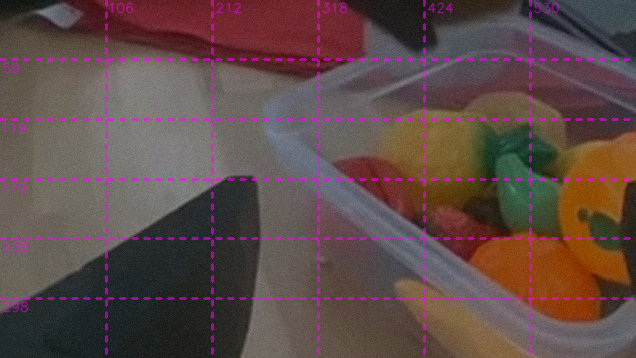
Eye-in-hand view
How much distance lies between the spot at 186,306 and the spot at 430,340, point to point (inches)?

about 8.9 inches

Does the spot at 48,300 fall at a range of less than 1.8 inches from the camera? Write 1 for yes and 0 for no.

0

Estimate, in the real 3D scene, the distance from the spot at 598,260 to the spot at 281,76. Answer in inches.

about 9.9 inches

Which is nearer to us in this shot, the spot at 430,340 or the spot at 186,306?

the spot at 186,306

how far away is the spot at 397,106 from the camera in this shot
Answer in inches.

about 13.9 inches

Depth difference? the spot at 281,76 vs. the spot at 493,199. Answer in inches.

about 5.2 inches

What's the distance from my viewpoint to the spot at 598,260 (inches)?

about 10.6 inches

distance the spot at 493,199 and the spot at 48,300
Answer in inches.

about 11.1 inches

